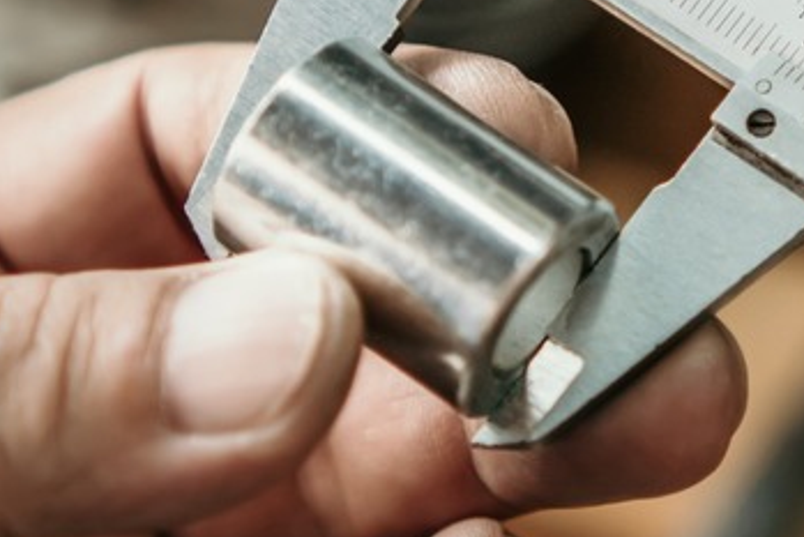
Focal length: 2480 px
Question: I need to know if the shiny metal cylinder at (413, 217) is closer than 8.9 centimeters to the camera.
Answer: No.

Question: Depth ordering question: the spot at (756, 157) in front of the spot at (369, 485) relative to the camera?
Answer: Yes.

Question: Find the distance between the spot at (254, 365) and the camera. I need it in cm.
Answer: 19.2

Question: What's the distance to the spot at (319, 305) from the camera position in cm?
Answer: 19.3

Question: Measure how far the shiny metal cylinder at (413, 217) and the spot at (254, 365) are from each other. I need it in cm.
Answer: 1.7

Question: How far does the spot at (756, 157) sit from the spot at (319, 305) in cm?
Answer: 4.2

